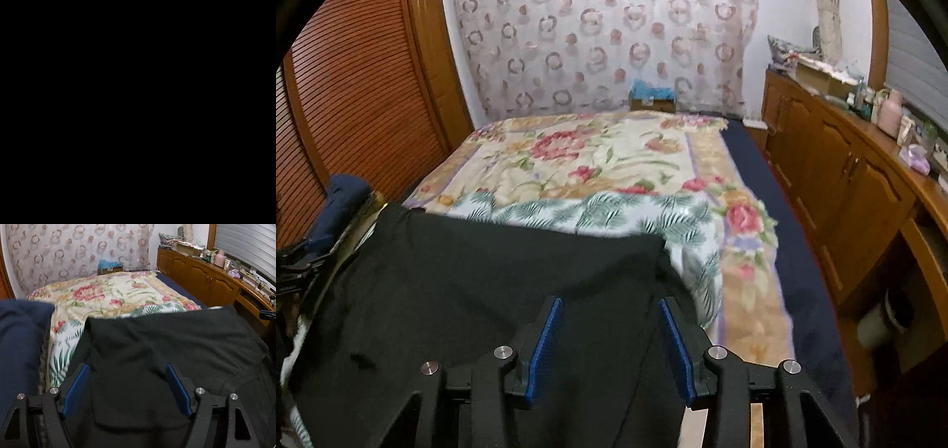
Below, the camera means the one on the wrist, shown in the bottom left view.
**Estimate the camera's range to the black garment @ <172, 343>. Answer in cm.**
Its depth is about 24cm.

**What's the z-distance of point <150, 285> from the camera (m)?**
Maybe 1.09m.

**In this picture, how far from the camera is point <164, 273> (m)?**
1.96m, roughly.

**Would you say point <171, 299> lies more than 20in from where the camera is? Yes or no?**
yes

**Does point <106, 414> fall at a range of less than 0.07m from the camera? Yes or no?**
no

